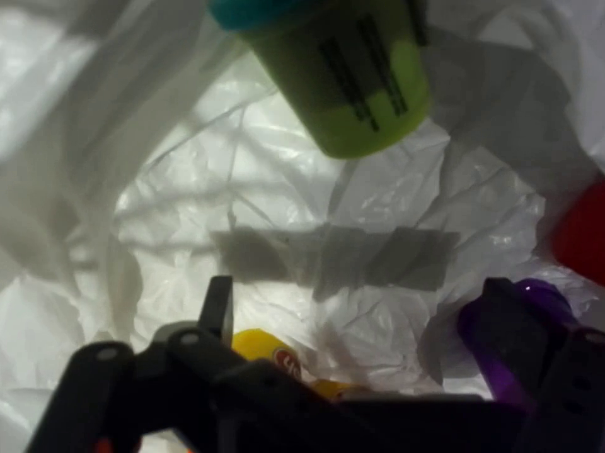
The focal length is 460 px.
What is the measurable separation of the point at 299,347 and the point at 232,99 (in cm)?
11.7

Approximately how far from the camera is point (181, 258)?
191 millimetres

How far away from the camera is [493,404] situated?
9.8 cm

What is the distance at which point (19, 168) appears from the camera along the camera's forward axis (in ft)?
0.46

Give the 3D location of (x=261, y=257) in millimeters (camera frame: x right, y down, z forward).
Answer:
(-18, 13, 193)

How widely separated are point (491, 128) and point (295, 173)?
7.0 centimetres

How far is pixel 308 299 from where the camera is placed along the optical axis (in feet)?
0.67

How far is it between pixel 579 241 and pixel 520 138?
0.04m

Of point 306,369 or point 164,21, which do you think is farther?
point 306,369

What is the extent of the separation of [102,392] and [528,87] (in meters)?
0.15

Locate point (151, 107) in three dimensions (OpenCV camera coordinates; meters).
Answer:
(-0.053, -0.041, 0.158)

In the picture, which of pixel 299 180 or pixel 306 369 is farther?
pixel 306 369

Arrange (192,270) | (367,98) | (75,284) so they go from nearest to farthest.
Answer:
(367,98), (75,284), (192,270)

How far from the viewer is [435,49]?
15.2 centimetres

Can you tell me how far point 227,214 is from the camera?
0.18 m

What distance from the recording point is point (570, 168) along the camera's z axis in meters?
0.17

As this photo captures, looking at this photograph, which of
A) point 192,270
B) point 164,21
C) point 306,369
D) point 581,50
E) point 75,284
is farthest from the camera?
point 306,369

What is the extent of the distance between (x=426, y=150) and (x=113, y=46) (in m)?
0.11

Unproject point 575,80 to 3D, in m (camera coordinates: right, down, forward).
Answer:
(0.058, -0.031, 0.103)

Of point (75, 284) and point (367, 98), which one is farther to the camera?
point (75, 284)

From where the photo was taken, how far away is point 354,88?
12.0 cm

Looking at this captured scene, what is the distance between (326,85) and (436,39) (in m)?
0.05

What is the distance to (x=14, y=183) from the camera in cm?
13.7
